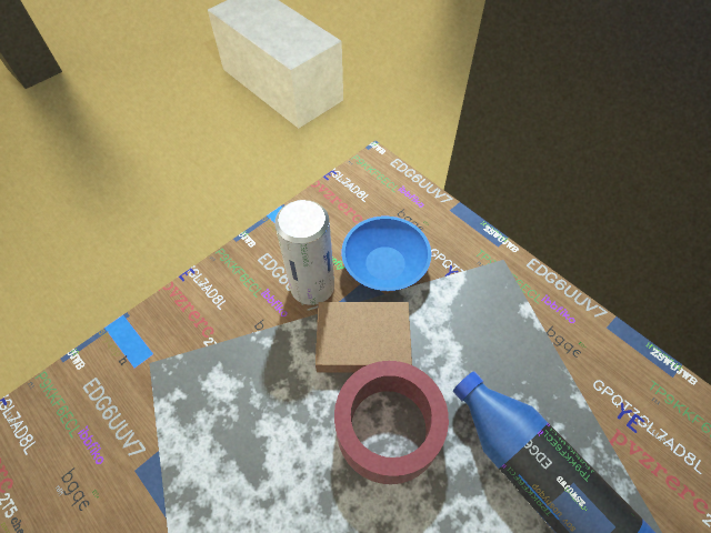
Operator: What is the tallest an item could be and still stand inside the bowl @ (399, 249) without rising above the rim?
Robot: About 1.0 inches
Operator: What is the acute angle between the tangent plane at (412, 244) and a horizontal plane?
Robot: About 44 degrees
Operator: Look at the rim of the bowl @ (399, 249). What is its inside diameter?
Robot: About 3.8 inches
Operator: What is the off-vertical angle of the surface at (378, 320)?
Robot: About 90 degrees
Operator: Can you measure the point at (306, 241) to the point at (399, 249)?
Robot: About 6.9 inches
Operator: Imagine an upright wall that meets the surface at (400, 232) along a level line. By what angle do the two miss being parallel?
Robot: About 44 degrees
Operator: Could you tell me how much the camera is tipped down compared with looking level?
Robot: About 58 degrees
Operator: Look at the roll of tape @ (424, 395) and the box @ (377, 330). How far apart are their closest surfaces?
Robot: About 0.2 inches
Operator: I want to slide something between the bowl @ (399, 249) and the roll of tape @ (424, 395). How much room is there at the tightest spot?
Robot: About 3.5 inches
